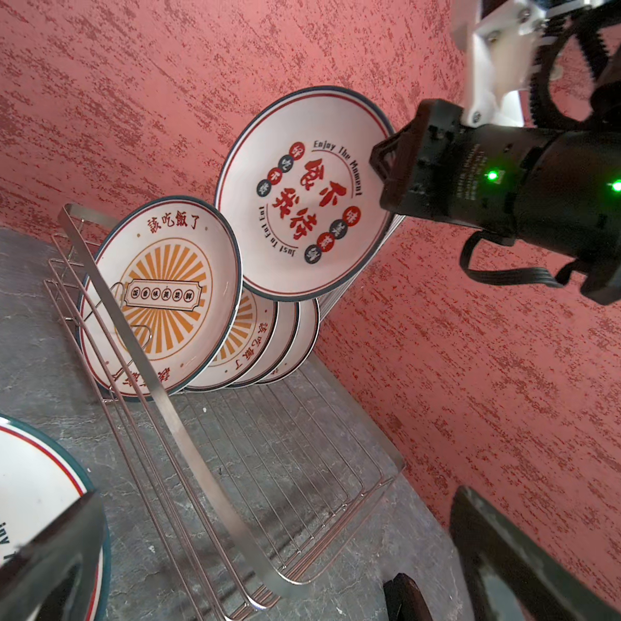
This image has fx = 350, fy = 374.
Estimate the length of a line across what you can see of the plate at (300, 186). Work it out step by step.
Physical size ~ 19.4 cm
Edge pixels: (303, 90), (304, 299)
Apparent size = sqrt((304 - 303)**2 + (299 - 90)**2) = 209 px
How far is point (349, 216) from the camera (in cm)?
33.6
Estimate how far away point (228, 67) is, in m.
0.510
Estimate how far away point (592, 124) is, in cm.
16.7
